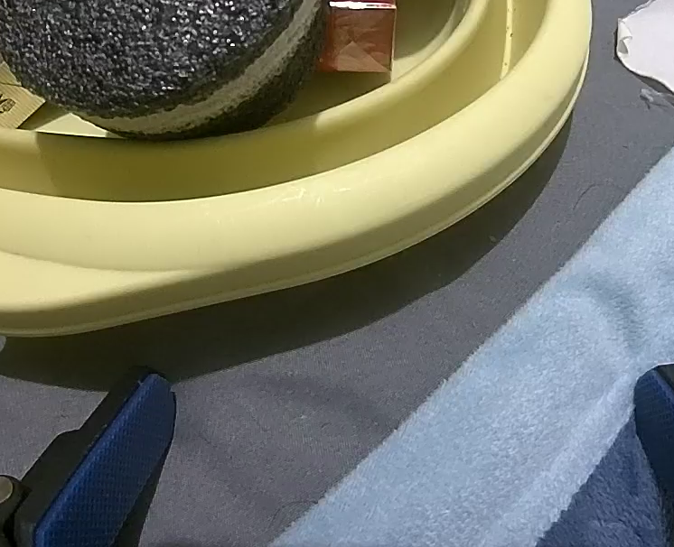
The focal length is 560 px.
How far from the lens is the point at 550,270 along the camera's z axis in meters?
0.12

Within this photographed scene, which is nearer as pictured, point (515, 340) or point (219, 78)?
point (219, 78)

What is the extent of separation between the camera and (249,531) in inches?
3.84

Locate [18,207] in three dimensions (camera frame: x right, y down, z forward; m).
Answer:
(-0.058, -0.011, 0.091)

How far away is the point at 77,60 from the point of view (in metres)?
0.08

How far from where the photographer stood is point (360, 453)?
0.346 ft

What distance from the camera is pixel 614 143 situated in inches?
5.61

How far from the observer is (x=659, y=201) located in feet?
0.42

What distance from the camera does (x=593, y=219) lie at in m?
0.13

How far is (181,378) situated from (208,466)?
0.02 m

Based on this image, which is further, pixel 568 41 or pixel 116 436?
pixel 568 41

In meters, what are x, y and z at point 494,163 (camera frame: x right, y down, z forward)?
(0.029, -0.020, 0.100)

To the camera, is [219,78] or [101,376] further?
[101,376]

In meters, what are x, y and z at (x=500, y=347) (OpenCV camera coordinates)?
(0.033, 0.016, 0.113)

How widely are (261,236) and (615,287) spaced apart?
7.9 cm

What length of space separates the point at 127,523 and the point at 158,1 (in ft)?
0.30

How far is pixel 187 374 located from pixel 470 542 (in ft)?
0.21

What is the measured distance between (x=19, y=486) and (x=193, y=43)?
7.4cm

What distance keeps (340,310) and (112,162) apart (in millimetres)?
57

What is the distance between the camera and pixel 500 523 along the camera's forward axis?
0.308ft

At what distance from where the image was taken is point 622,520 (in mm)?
94
